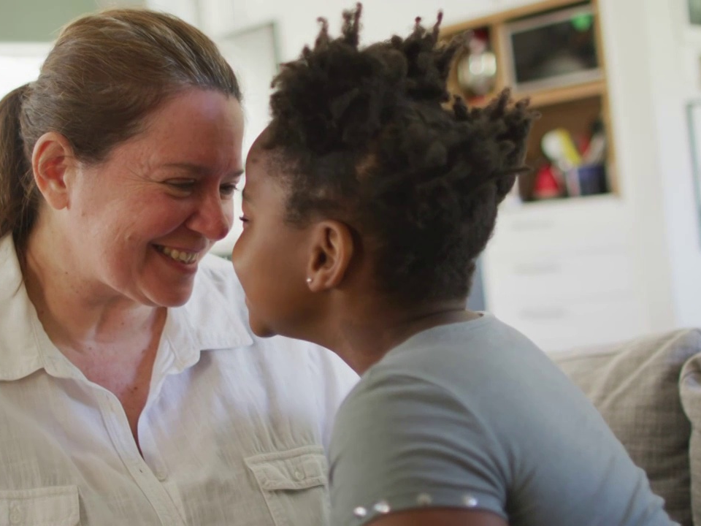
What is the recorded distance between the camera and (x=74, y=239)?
136 cm

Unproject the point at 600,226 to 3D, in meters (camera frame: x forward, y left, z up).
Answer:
(4.30, -1.14, 0.17)

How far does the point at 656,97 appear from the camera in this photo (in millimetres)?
3933

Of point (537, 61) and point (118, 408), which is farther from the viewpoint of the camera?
point (537, 61)

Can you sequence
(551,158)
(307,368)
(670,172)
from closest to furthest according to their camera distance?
(307,368), (670,172), (551,158)

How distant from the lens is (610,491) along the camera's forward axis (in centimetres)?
87

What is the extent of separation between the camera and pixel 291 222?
39.6 inches

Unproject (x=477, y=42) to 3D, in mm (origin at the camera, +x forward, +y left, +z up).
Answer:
(4741, -645, 1116)

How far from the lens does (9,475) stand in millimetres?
1190

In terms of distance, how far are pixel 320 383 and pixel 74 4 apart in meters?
4.04

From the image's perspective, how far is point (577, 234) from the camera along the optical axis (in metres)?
4.41

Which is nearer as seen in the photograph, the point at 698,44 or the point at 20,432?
the point at 20,432

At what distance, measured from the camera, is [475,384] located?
0.83 meters

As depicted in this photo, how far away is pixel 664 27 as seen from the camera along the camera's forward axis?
3999 mm

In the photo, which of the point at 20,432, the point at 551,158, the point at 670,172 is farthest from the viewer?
the point at 551,158

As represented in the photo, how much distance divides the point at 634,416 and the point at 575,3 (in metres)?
3.18

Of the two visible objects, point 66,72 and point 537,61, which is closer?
point 66,72

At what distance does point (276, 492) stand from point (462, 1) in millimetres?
3724

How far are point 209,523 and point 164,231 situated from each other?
408 millimetres

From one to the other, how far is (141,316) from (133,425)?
0.66 feet

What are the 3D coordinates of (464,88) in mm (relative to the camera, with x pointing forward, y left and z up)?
(4876, -591, 913)

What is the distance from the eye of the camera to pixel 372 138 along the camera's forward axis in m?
0.93

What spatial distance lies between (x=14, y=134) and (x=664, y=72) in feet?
10.5
